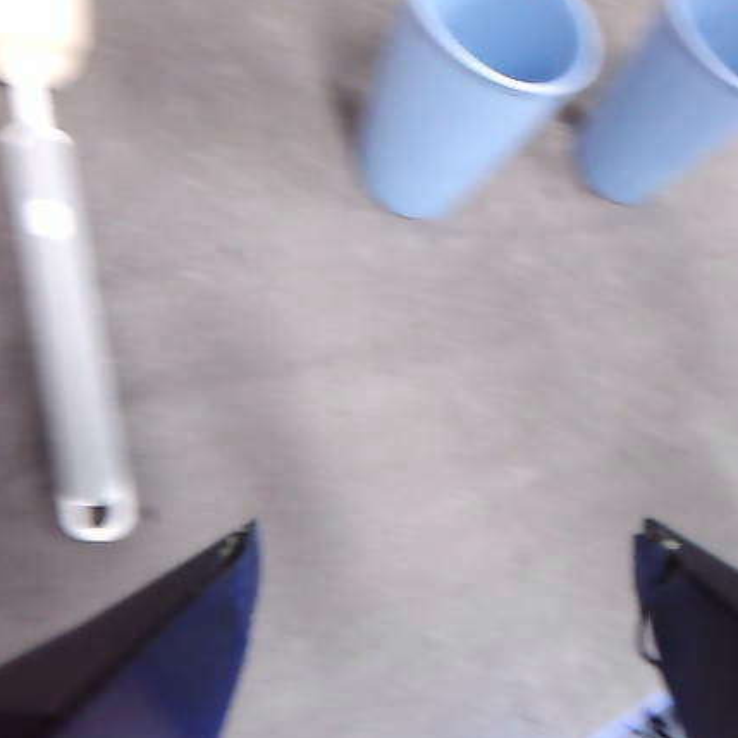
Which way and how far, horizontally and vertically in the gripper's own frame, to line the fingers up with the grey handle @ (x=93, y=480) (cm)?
left 12.6 cm; down 5.6 cm
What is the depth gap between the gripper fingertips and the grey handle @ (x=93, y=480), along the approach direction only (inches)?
5.3 in
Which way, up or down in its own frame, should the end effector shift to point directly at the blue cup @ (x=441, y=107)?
up
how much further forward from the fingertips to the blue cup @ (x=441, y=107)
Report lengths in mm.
227 mm
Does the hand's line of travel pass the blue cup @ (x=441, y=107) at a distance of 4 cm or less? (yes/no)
no
